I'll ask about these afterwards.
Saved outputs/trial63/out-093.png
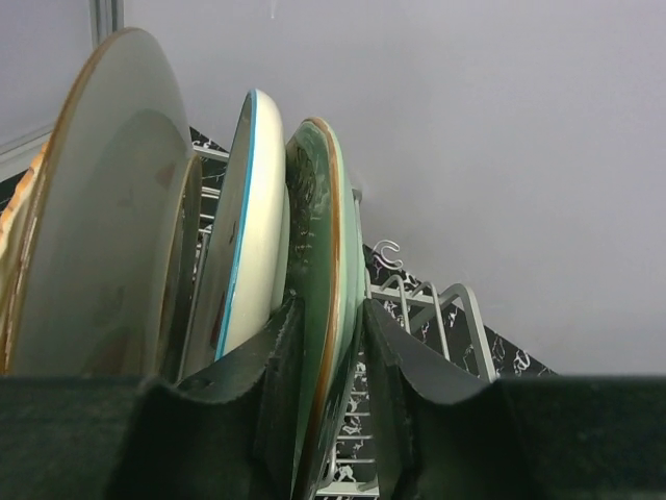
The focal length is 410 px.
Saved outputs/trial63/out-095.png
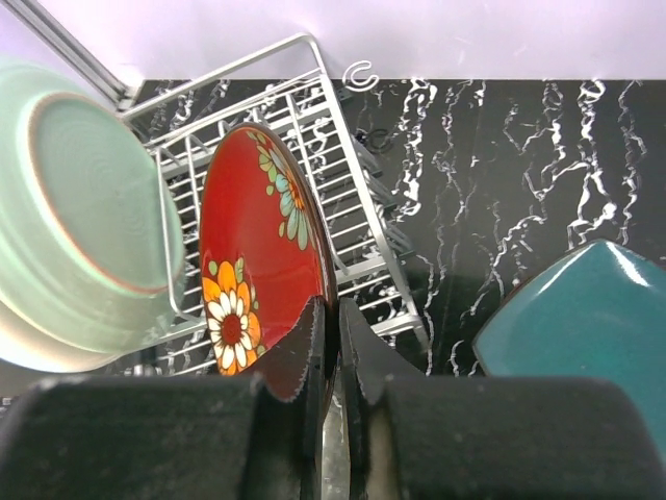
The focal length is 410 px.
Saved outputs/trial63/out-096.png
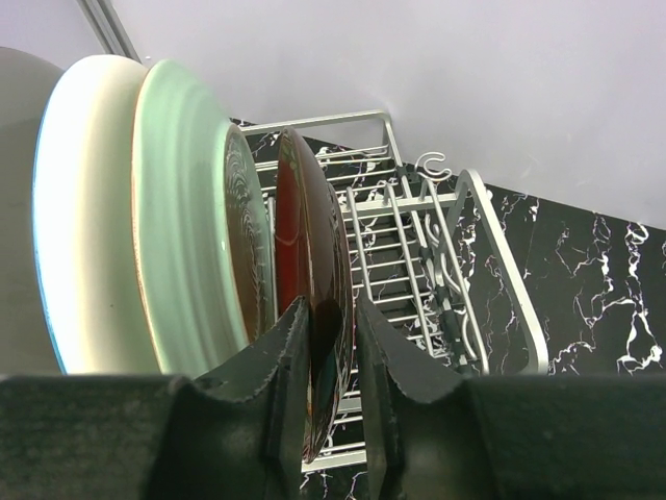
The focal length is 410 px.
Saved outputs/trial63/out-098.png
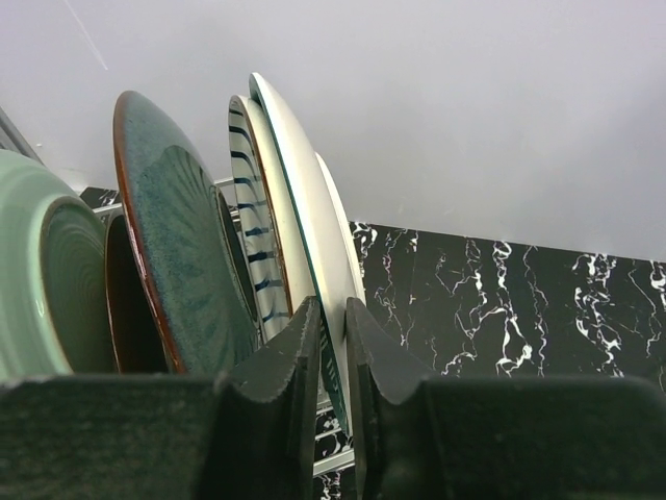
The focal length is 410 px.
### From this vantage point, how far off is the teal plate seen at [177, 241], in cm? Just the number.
16.7

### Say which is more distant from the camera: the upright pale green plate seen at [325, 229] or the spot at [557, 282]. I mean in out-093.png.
spot at [557, 282]

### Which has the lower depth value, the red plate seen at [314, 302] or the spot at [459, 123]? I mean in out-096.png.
red plate seen at [314, 302]

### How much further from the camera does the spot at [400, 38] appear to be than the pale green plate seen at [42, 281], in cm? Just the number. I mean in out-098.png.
24.0

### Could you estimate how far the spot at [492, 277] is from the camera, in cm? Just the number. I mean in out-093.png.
59.4

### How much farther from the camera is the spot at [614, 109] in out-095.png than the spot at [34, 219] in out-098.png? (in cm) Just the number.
28.6

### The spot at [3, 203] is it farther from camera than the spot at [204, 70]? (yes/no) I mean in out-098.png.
no

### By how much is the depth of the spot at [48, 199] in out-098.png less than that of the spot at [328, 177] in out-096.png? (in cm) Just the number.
39.0

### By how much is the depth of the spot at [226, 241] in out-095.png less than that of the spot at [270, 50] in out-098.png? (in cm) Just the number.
23.1

